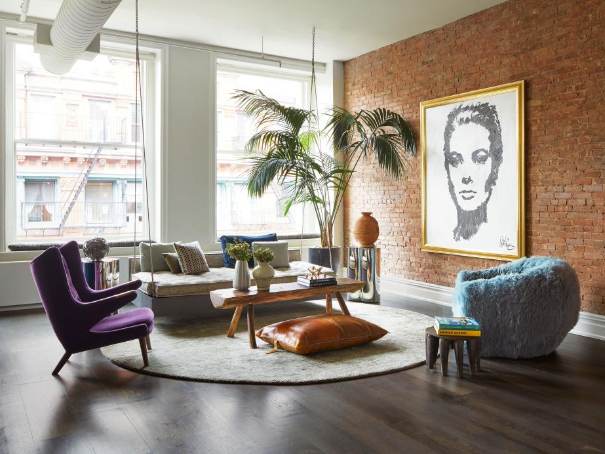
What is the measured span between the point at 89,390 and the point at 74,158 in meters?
4.07

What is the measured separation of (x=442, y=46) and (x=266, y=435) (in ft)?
17.1

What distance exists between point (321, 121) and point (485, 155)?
10.1 ft

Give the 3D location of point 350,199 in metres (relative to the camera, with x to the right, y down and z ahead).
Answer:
(0.72, -0.42, 8.08)

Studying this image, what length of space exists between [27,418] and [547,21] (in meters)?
5.49

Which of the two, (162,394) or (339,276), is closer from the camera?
(162,394)

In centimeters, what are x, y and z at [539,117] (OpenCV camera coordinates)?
(238, -110, 539)

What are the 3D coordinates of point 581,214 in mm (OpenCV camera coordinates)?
(2622, -120, 5036)

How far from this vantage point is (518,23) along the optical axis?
5.55 meters

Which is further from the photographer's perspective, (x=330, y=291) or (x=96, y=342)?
(x=330, y=291)

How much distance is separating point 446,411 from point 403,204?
4.18 m

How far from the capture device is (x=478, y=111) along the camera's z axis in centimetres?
600

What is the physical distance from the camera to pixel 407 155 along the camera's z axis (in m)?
7.00

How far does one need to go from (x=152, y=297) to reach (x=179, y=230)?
202 centimetres

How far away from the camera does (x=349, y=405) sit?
10.7ft

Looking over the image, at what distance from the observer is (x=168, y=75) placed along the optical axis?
7027 mm

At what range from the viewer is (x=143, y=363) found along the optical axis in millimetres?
4049

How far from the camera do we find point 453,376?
379 centimetres

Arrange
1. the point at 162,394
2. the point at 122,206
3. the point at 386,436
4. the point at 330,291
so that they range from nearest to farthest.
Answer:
the point at 386,436
the point at 162,394
the point at 330,291
the point at 122,206

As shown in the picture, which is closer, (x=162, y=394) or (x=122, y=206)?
(x=162, y=394)

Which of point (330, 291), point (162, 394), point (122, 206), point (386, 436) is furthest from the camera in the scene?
point (122, 206)

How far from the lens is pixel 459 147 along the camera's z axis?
6.25 metres

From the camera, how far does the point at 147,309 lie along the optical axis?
442 centimetres
